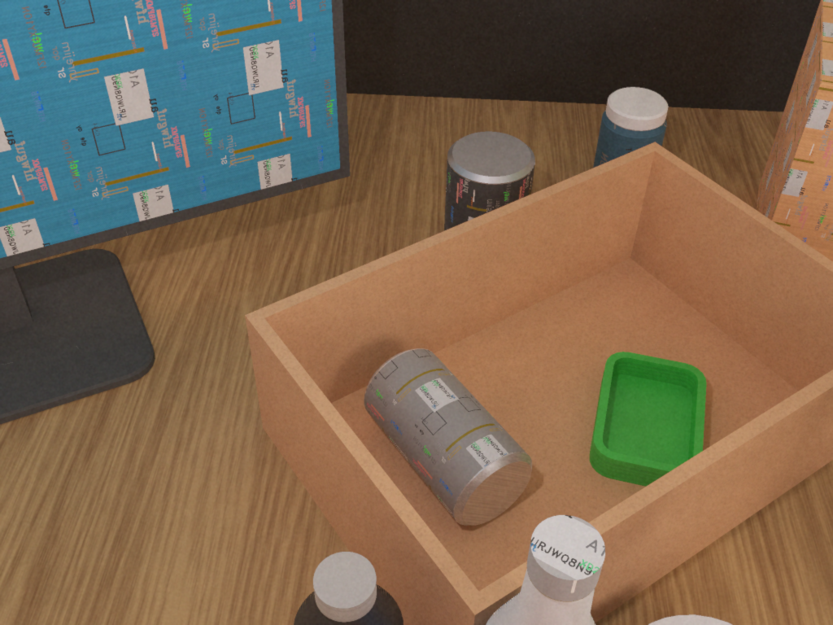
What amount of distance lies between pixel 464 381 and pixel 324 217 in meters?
0.245

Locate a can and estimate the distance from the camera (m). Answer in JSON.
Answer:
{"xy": [447, 436], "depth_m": 0.625}

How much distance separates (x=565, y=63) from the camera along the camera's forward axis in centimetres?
101.6

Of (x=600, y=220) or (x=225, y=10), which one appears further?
(x=600, y=220)

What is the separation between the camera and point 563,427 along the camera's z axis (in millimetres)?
712

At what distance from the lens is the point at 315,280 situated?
0.832m

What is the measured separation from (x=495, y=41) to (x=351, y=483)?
600mm

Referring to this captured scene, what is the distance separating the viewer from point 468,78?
1.036m

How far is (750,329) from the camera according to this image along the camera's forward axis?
0.760m

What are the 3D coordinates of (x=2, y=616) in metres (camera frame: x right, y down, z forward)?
(-0.266, 0.195, 0.599)

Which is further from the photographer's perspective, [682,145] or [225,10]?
[682,145]

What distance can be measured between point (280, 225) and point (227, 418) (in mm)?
236

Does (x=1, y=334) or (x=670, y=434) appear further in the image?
(x=1, y=334)

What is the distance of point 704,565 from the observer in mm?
632

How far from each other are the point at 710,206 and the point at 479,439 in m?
0.285

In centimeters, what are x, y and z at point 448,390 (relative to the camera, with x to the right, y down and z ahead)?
(2.2, 5.4, 65.2)

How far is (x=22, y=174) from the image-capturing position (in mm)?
673

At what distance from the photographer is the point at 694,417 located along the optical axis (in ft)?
2.295
